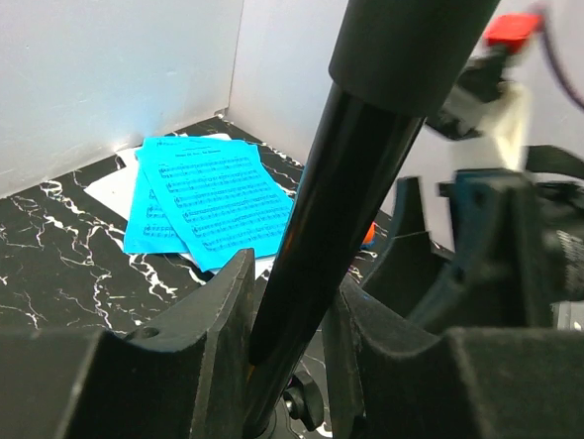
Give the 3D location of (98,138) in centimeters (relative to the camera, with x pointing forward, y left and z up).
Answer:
(62.3, 31.3, 13.1)

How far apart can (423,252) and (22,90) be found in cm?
53.0

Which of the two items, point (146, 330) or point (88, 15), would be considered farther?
point (88, 15)

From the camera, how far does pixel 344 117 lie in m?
0.074

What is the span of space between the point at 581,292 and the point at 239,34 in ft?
2.440

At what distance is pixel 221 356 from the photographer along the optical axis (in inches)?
2.64

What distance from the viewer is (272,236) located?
1.941 ft

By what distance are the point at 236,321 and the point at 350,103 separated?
51 mm

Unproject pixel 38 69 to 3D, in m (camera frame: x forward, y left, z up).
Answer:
(0.494, 0.328, 0.193)

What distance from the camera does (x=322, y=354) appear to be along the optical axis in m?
0.470

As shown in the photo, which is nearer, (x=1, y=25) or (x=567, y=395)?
(x=567, y=395)

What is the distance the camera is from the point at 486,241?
15.5 centimetres

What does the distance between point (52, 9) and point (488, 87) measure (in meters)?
0.524

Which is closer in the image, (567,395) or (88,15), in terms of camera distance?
(567,395)

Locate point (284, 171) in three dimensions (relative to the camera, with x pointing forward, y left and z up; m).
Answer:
(0.737, 0.014, 0.090)

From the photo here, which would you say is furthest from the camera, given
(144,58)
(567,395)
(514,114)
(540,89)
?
(144,58)

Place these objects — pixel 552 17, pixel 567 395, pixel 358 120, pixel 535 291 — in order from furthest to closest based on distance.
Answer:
pixel 552 17
pixel 535 291
pixel 358 120
pixel 567 395

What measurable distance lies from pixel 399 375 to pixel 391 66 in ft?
0.157

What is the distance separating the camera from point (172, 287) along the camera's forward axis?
0.488m

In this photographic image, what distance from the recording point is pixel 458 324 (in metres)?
0.166

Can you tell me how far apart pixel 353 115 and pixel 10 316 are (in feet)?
1.576

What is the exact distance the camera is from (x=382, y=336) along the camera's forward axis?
0.242 ft

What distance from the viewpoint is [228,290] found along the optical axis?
10.3 cm
